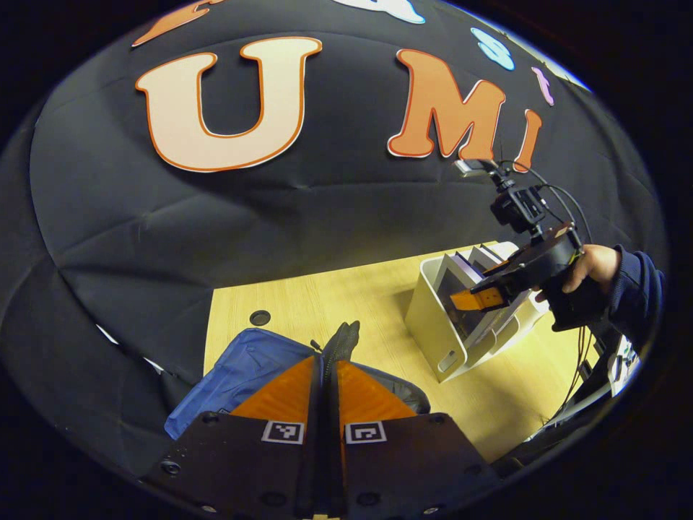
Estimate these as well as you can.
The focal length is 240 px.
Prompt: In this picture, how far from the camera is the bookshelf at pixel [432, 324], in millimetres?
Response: I'd say 457 millimetres.

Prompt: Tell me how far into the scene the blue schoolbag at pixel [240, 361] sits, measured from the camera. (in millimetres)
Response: The blue schoolbag at pixel [240, 361] sits about 347 millimetres away.

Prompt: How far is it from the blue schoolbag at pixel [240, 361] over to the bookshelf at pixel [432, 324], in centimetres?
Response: approx 39.3 centimetres

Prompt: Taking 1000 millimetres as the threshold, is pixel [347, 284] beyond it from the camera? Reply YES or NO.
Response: NO

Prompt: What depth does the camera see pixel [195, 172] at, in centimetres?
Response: The camera is 34.3 centimetres from pixel [195, 172].

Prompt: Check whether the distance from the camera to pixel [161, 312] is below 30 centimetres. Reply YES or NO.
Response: NO

